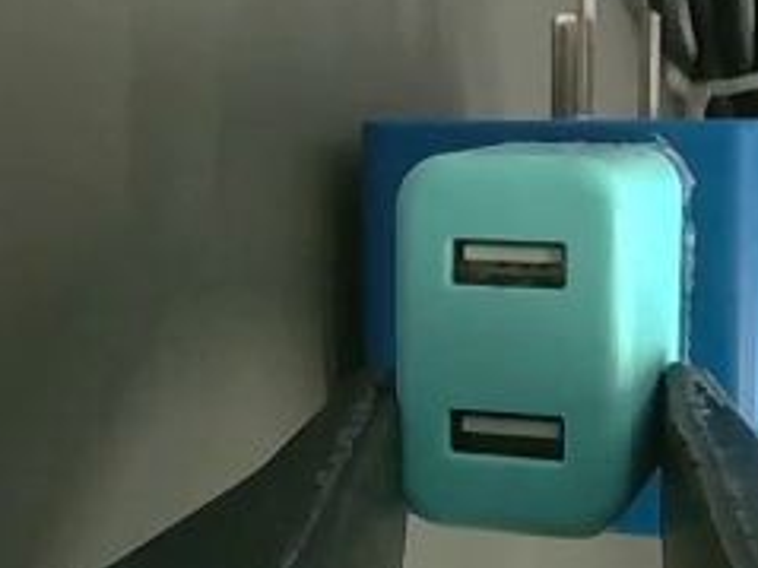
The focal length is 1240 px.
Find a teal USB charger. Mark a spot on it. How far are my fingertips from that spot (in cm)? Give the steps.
Where the fingertips would meet: at (528, 396), depth ≈ 14.9 cm
Teal USB charger: at (543, 252), depth ≈ 12.9 cm
Ahead = object depth - fingertip depth = 12.9 - 14.9 = -2.0 cm
Right of the fingertips ≈ 0.1 cm
Down from the fingertips ≈ -1.8 cm
Straight-line distance = √(ahead² + right² + down²) = √((-2.0)² + 0.1² + (-1.8)²) = 2.7 cm
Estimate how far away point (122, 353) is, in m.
0.14
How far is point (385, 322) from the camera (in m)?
0.19
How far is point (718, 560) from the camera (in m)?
0.09
